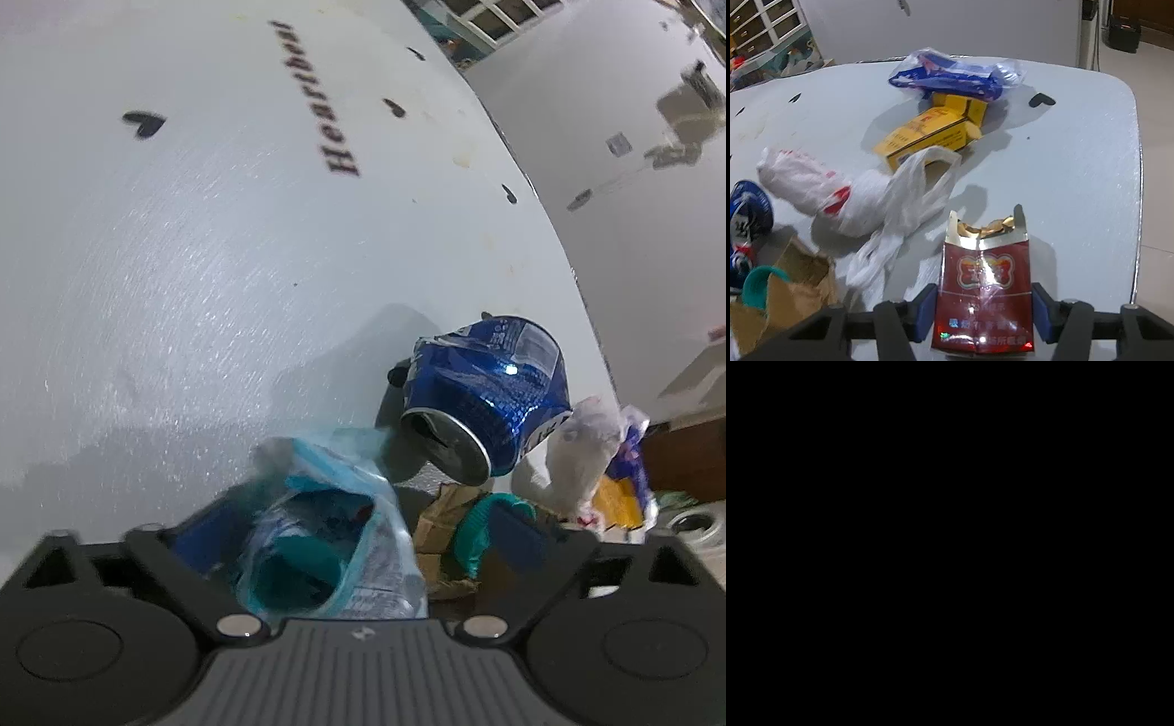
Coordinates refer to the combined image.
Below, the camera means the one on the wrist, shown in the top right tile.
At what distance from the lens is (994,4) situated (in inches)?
29.35

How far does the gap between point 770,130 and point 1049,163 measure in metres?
0.432

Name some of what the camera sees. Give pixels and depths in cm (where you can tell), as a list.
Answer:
- table (1085,155): 21.9 cm
- teal ring (755,287)
- red cigarette pack (986,279): 13.4 cm
- yellow carton (927,136): 22.0 cm
- white plastic bag (856,196): 19.5 cm
- blue wrapper (957,75)

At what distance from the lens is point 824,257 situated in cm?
18.9

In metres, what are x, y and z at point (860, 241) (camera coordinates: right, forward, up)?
(-0.075, 0.216, -0.047)

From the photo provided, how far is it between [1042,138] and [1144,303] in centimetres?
86.0

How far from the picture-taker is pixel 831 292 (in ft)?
0.540

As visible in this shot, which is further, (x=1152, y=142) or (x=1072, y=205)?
(x=1152, y=142)

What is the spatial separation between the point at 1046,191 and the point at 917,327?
5.96 inches

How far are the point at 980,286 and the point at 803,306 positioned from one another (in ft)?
0.386

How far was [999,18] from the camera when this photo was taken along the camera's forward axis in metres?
0.778

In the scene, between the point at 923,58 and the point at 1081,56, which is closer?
the point at 923,58

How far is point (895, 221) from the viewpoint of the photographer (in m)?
0.187

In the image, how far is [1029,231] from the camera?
0.617 feet

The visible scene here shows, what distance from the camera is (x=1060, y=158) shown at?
8.78 inches

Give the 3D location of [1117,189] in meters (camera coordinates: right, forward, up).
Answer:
(0.128, 0.192, -0.004)

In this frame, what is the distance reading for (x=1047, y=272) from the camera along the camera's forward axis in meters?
0.167

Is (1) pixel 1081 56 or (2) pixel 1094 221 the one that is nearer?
(2) pixel 1094 221
